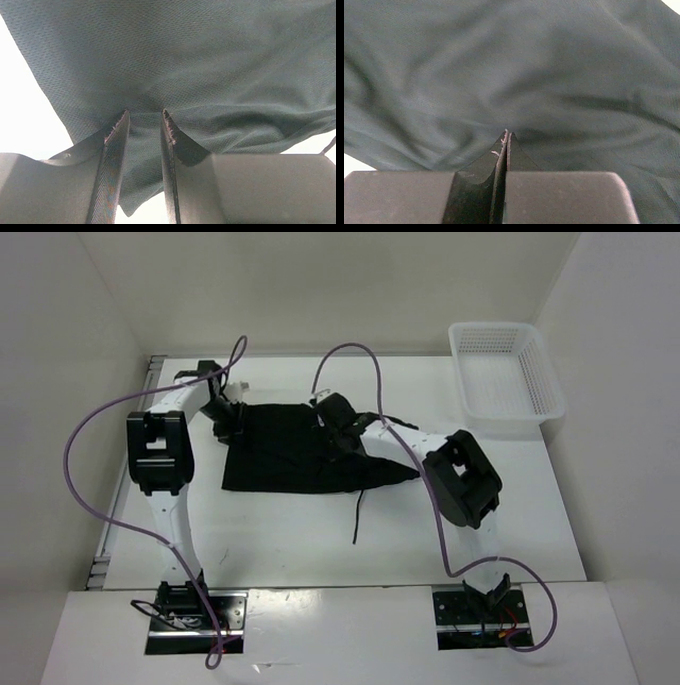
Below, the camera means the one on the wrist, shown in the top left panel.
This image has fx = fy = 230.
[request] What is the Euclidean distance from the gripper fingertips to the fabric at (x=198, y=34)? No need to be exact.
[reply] 6 cm, roughly.
